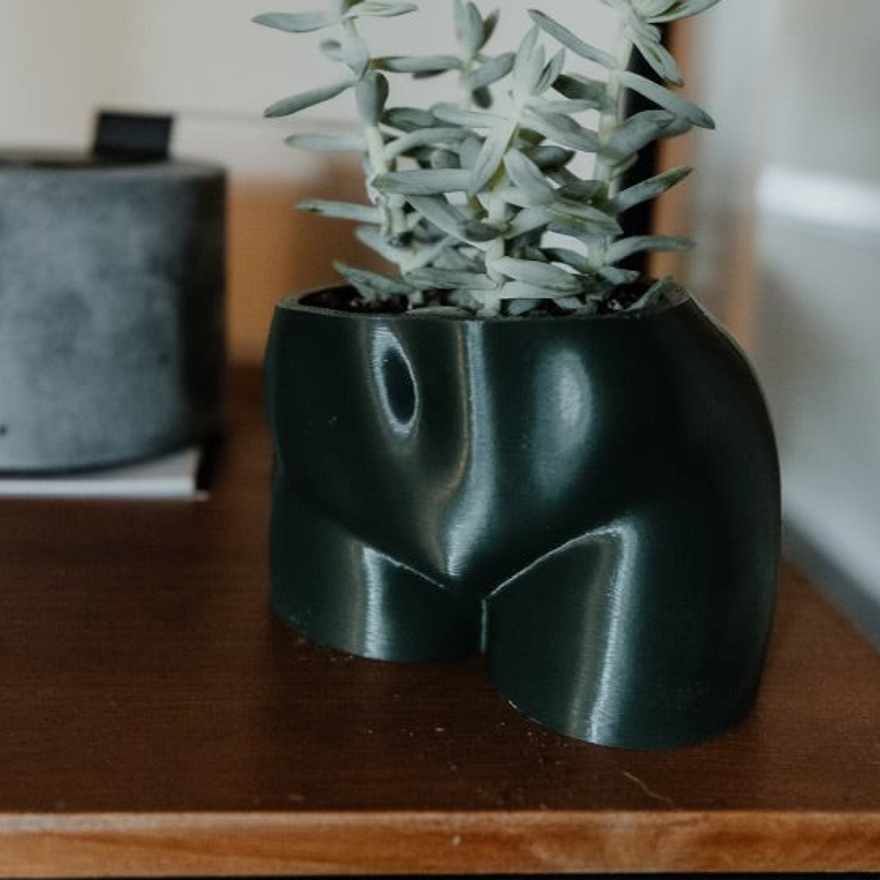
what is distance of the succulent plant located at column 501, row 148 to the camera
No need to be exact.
43 cm or so.
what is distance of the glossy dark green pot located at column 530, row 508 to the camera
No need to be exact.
43 cm or so.
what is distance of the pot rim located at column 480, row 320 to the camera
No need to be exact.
43 cm or so.
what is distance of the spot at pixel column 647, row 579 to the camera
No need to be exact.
42 cm or so.
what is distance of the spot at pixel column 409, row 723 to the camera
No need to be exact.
44 cm or so.
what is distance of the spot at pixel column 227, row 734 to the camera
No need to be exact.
43 cm or so.
